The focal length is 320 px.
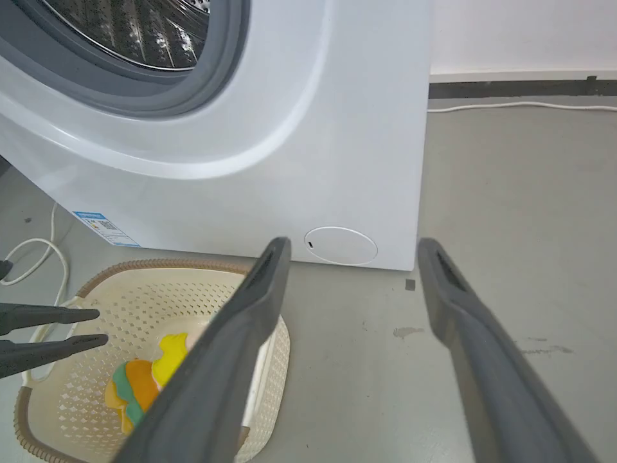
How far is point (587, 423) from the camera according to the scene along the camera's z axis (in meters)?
0.35

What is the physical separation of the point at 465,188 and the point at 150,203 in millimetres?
564

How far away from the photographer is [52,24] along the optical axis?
1.268 feet

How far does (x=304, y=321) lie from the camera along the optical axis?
52.3 centimetres

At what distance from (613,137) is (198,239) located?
0.86 meters

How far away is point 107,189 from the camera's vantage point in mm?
501

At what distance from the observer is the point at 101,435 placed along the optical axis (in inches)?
15.93

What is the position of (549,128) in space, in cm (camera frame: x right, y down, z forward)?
(53.6, -23.1, 63.2)

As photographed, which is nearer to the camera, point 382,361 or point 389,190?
point 389,190

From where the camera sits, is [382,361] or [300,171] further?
[382,361]

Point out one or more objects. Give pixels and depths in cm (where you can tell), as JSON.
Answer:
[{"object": "washing machine", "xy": [347, 129], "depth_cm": 29.6}, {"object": "white cable", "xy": [578, 106]}]

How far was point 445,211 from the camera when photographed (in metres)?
0.58

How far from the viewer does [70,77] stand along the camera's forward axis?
37.2 centimetres

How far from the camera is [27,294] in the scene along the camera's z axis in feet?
2.33

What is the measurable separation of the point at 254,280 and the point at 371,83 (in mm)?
220

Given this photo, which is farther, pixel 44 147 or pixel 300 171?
pixel 44 147

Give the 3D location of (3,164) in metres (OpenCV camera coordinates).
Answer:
(-0.969, -0.214, 1.069)

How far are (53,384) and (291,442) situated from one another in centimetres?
30.7
